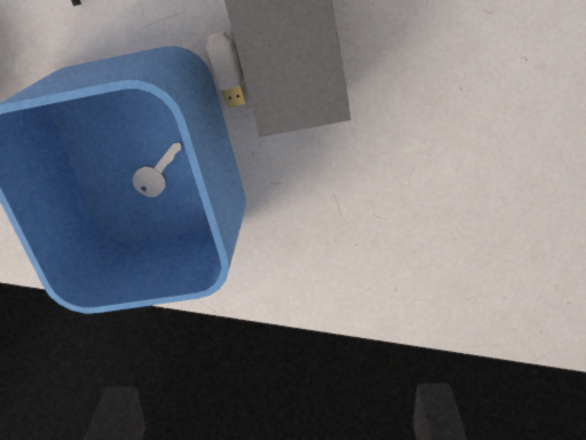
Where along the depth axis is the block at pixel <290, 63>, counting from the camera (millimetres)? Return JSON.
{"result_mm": 282}
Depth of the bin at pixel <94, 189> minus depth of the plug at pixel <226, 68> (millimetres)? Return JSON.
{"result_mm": 53}
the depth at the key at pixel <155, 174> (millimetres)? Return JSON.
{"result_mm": 375}
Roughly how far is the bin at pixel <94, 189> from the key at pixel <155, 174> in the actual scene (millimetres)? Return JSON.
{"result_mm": 48}
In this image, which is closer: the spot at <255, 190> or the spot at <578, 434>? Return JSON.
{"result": "spot at <255, 190>"}
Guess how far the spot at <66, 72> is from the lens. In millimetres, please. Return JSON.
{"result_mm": 327}
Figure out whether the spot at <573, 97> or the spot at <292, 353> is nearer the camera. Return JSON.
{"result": "spot at <573, 97>"}
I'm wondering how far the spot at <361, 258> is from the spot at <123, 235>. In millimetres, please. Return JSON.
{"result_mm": 175}
